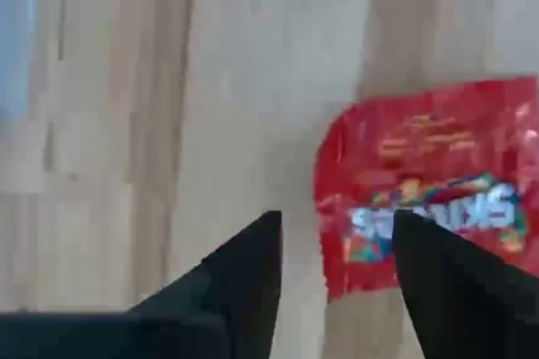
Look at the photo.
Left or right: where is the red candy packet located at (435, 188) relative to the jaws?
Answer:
right
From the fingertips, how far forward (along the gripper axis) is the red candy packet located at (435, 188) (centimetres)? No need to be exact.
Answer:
about 4 cm
